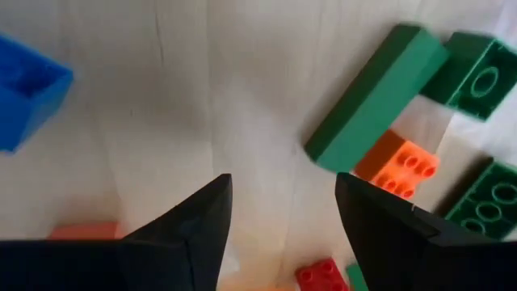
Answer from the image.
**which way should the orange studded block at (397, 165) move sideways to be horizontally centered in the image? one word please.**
left

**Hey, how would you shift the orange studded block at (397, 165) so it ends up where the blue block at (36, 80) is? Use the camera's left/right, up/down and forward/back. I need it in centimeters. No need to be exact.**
14 left, then 3 up, then 5 back

